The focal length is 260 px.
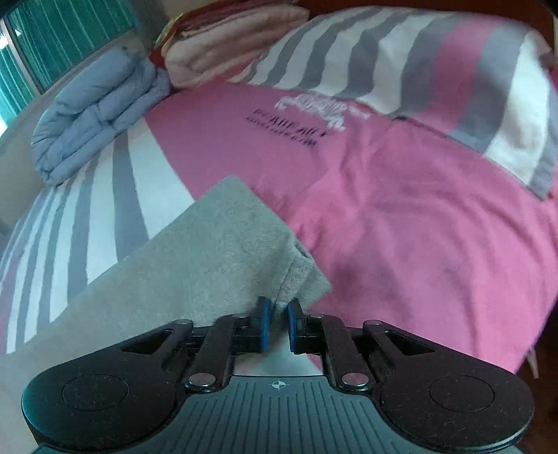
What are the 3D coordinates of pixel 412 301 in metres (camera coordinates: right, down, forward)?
(0.084, 0.036, 0.146)

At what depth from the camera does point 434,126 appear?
230mm

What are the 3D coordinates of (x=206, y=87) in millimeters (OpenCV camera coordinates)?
(-199, -431, 603)

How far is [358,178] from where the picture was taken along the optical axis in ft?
0.769

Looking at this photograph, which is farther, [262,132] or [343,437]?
[262,132]

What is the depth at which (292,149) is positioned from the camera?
29.4cm

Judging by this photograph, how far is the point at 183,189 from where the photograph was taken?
1.025 ft

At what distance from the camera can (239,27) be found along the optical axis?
1.912 feet

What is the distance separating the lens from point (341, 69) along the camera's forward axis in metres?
0.332

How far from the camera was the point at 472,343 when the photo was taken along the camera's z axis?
11.4 cm

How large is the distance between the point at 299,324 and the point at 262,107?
1.311ft

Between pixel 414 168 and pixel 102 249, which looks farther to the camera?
pixel 102 249

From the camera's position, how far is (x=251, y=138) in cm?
33.9

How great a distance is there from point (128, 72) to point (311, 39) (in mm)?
567

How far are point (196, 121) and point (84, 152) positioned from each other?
49.1 cm

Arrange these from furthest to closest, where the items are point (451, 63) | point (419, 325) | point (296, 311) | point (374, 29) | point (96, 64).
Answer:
point (96, 64) → point (374, 29) → point (451, 63) → point (419, 325) → point (296, 311)

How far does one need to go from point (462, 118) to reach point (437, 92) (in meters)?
0.046
